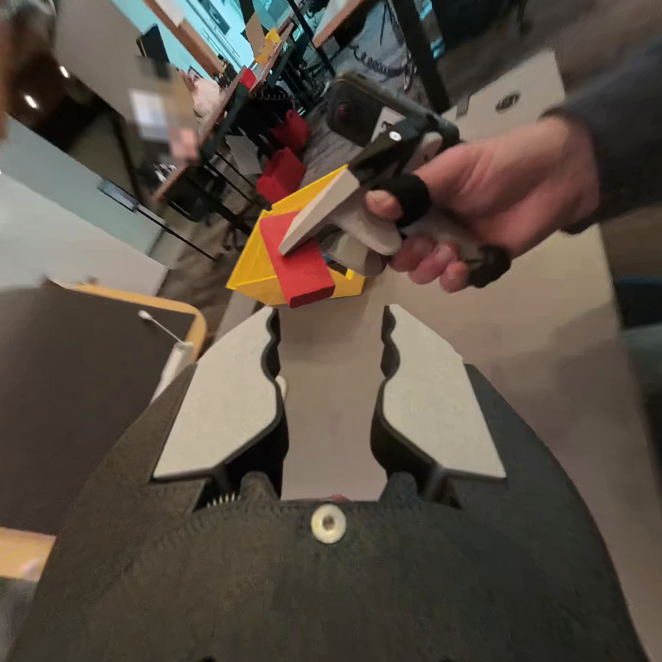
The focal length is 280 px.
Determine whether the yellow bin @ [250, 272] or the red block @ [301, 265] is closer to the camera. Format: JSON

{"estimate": "red block"}

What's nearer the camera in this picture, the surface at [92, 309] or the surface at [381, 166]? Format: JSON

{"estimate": "surface at [381, 166]"}

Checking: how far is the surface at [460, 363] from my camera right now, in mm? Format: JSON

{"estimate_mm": 91}

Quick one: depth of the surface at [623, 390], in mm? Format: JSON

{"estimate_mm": 222}

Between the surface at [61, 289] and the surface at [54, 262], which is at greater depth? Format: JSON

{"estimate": "surface at [54, 262]"}

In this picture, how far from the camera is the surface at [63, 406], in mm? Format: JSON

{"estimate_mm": 346}

